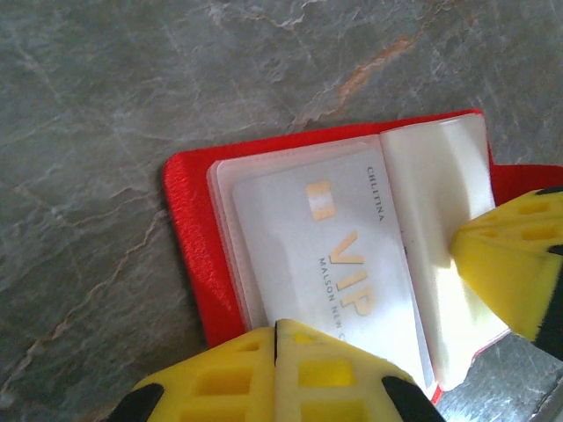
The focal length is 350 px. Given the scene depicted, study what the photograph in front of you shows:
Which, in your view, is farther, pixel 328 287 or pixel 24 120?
pixel 328 287

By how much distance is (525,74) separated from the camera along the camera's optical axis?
0.655 ft

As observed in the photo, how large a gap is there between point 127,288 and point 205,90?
0.187ft

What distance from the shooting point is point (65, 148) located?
0.079 m

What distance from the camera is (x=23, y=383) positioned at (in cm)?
7.2

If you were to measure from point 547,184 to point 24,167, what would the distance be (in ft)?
0.645

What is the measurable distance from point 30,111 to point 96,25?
0.089 feet

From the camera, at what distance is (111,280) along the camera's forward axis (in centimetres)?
8.2

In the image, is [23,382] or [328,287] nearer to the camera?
[23,382]

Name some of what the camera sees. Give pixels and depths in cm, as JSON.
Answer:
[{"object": "card holder", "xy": [187, 251], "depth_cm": 8.8}, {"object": "VIP card", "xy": [339, 265], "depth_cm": 10.6}]

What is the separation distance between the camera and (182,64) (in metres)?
0.095

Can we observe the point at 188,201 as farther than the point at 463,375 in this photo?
No

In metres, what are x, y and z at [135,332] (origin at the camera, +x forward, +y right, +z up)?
(0.083, -0.035, -0.029)

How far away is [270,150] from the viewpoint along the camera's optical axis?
0.329ft

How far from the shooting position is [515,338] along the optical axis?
171mm

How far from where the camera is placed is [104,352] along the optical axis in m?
0.080

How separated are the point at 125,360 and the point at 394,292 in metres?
0.084

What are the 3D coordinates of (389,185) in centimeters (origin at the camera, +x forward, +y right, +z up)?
(12.0, 3.9, 0.9)
